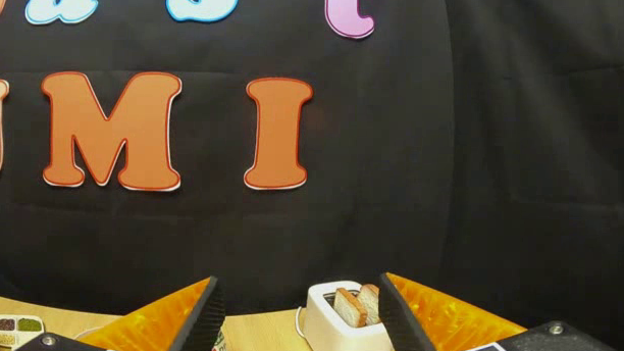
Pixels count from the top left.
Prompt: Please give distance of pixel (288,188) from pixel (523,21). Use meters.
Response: About 0.96 m, straight-line.

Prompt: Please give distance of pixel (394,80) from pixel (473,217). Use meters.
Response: About 0.61 m, straight-line.

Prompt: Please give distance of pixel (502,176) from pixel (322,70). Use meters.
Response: About 0.70 m, straight-line.

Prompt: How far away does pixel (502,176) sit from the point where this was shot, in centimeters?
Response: Approximately 98 cm.

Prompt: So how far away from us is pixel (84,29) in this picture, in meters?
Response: It's roughly 0.60 m from the lens.

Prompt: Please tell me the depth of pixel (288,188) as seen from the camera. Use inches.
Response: Roughly 35 in.

